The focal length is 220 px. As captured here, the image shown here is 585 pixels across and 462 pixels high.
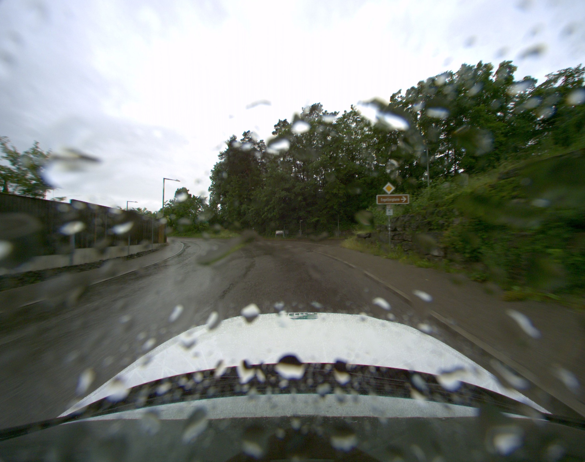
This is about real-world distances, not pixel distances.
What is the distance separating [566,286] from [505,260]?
1353mm

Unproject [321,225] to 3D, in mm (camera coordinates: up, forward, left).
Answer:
(517, 29442, -3373)

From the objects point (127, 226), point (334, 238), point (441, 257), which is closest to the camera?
point (441, 257)

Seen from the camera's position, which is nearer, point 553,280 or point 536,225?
point 553,280

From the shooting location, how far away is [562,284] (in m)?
3.92

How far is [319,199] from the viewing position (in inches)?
1154

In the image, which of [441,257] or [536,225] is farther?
[441,257]

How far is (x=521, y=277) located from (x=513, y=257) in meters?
0.50

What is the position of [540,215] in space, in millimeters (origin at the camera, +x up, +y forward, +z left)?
(294, 4501, -5022)

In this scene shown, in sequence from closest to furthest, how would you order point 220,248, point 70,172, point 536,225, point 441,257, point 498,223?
1. point 536,225
2. point 498,223
3. point 441,257
4. point 70,172
5. point 220,248

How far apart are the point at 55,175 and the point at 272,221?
25.3m

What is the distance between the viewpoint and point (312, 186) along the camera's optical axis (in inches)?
1192

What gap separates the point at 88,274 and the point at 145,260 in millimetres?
3344

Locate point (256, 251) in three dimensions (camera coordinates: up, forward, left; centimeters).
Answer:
(-153, 1568, 284)

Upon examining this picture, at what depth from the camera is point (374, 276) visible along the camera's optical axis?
6.58 metres

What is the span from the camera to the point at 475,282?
215 inches

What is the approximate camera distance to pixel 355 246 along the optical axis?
570 inches

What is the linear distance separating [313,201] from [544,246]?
87.1 ft

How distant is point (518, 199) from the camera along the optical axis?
5094 millimetres

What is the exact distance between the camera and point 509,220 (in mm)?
5235

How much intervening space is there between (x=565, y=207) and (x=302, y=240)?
24.1 metres

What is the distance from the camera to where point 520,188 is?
17.5 feet

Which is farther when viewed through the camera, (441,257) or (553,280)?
(441,257)
